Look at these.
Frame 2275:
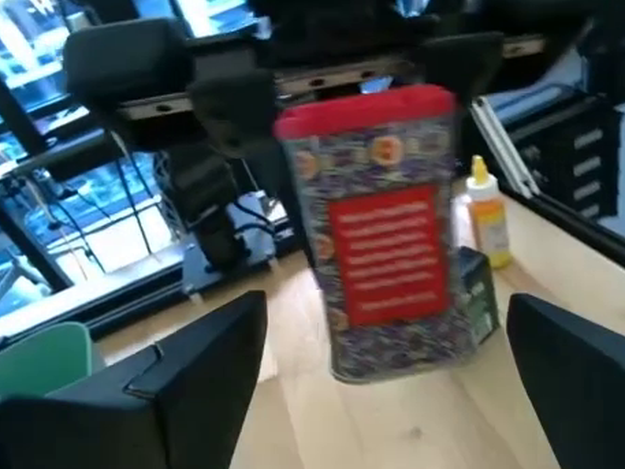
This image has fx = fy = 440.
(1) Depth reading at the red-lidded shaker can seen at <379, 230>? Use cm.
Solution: 11.9
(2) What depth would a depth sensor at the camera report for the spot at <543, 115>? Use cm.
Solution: 63.2
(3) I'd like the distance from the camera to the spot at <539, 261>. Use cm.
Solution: 42.5
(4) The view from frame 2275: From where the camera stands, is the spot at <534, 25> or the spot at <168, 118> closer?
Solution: spot at <534, 25>
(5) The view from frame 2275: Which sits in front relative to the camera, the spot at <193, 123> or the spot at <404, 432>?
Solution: spot at <193, 123>
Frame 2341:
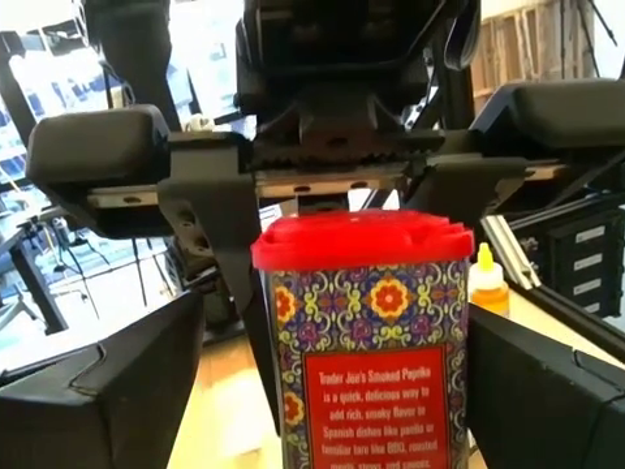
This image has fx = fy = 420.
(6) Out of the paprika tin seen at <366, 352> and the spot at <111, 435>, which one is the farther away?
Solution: paprika tin seen at <366, 352>
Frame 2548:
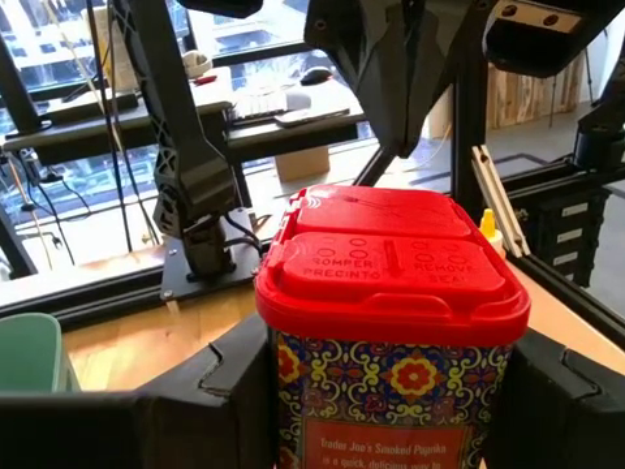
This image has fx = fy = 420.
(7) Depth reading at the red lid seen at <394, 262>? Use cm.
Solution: 7.4
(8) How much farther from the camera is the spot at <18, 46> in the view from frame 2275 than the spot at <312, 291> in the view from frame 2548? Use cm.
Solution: 255.9
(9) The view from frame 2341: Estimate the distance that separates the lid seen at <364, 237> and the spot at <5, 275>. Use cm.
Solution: 296.7
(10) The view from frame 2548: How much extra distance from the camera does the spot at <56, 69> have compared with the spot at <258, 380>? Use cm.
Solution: 279.6
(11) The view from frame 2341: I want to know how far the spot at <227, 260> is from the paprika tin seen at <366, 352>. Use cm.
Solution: 5.9
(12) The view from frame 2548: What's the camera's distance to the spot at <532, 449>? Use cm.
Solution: 6.5
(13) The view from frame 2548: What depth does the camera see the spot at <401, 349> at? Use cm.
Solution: 6.8
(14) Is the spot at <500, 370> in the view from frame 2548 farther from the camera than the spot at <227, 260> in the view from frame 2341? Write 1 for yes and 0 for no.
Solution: 0
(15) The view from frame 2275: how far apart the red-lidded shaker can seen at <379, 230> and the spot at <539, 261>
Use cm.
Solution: 37.1
